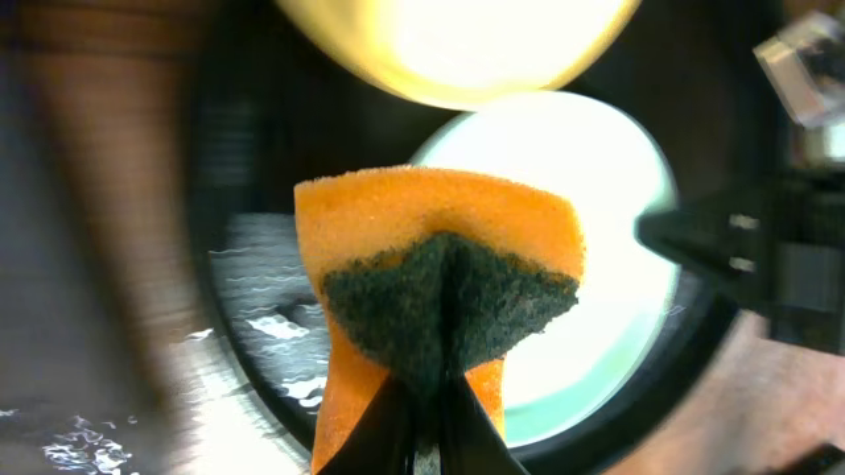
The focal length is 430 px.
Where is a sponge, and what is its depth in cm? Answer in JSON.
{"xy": [441, 250], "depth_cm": 8.3}
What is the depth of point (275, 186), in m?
0.17
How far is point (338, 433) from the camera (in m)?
0.09
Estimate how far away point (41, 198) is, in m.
0.15
